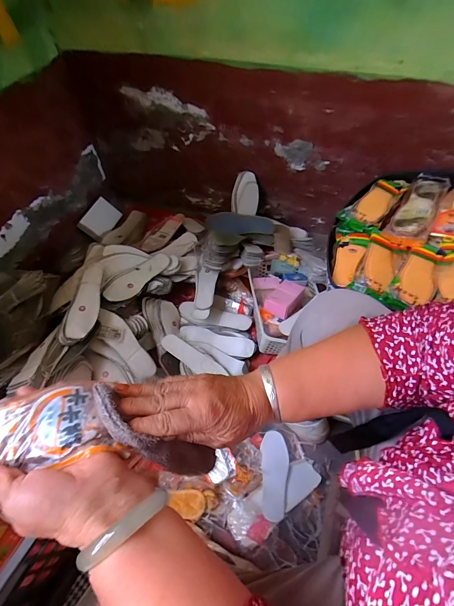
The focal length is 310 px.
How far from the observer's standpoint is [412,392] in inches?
12.73

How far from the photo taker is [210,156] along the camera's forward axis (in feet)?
3.526

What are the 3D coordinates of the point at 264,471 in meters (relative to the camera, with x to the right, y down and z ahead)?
(0.085, 0.378, 0.703)

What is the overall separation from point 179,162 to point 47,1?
1.735ft

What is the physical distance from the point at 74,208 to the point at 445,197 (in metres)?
1.145

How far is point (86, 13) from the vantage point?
863 mm

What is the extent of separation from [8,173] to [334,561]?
3.631 ft

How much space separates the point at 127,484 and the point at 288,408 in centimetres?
16.7

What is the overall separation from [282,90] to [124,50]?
1.598 ft

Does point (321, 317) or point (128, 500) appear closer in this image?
point (128, 500)

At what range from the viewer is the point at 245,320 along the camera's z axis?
2.999 ft

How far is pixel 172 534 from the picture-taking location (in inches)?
9.26

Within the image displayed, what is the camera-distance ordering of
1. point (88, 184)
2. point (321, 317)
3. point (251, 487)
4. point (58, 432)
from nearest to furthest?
point (58, 432) → point (321, 317) → point (251, 487) → point (88, 184)

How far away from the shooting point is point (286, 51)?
2.563 feet

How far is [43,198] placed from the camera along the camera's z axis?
993 millimetres

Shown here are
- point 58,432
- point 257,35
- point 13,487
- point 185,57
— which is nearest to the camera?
point 13,487

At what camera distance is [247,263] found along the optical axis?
3.033 ft

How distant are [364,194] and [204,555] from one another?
2.624 feet

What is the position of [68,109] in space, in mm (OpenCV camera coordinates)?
(-549, -668, 1081)

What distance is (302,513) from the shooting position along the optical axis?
0.669 meters

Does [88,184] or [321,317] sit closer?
[321,317]

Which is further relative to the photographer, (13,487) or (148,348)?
(148,348)

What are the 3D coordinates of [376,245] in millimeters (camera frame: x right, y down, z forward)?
(329, -127, 690)
